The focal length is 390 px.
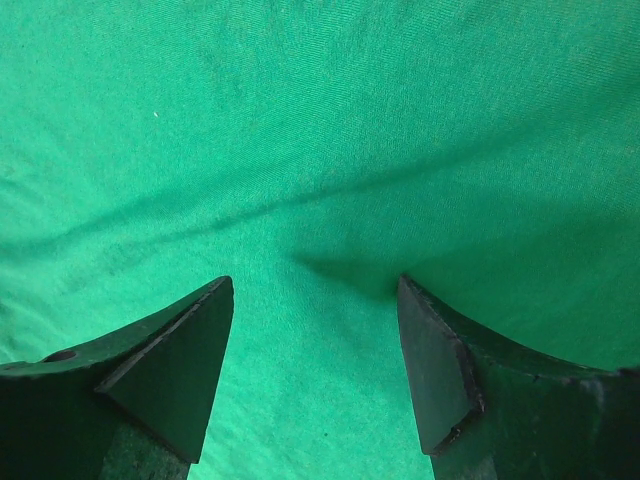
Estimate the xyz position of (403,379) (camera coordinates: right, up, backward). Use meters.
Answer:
(0.031, -0.059, -0.163)

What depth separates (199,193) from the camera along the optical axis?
0.574 ft

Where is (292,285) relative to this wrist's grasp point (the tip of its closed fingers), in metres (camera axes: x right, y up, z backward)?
(-0.010, -0.002, -0.021)

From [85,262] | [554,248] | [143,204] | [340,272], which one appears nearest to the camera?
[554,248]

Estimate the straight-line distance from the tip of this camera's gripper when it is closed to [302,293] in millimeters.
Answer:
22

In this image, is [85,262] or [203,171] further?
[85,262]

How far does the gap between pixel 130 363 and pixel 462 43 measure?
0.387 ft

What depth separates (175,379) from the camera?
0.310 feet

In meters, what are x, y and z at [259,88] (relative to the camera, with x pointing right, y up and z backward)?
(-0.026, 0.056, -0.145)

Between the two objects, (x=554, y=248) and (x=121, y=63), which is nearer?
(x=554, y=248)

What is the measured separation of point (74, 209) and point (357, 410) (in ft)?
0.608

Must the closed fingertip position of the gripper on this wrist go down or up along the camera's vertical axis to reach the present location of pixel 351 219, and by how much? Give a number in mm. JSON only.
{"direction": "up", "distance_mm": 25}

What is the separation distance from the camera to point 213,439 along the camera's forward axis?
0.773 ft

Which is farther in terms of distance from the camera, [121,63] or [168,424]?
[121,63]

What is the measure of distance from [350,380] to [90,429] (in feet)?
0.417

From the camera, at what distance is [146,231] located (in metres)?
0.198

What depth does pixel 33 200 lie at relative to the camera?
231mm

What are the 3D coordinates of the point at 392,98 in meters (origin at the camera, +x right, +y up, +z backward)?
(0.021, 0.045, -0.127)

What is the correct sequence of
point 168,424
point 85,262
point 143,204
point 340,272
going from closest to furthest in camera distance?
point 168,424 < point 340,272 < point 143,204 < point 85,262

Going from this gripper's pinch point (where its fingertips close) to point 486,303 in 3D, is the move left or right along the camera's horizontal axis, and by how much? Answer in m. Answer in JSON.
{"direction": "right", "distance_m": 0.061}

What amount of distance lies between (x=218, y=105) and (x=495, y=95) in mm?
102

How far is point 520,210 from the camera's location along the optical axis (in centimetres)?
12.2

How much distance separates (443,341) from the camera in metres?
0.089

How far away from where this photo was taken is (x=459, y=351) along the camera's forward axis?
80mm

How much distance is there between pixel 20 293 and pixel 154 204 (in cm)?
16.9

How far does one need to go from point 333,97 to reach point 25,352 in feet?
1.055

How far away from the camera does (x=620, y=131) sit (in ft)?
0.345
